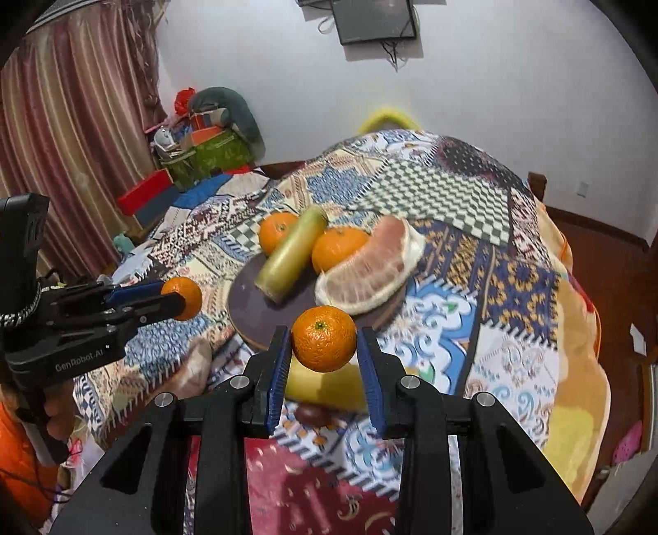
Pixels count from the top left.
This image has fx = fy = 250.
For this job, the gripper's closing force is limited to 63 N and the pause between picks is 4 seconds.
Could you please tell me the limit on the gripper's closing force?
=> 63 N
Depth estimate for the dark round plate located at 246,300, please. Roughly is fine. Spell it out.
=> twenty-eight centimetres
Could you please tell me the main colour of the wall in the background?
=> The wall is white.
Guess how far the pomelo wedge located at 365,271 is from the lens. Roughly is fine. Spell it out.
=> twenty-three centimetres
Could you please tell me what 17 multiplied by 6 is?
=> 17 multiplied by 6 is 102.
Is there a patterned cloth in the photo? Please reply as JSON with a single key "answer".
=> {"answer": "yes"}
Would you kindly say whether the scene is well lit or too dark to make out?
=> Well lit and clear
